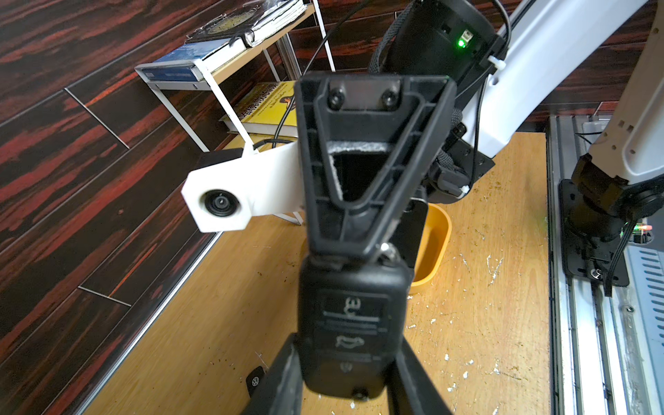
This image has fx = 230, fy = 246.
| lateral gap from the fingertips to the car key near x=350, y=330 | right by 0.3 centimeters |
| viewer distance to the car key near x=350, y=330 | 7.3 centimeters |
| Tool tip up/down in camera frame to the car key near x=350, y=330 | up |
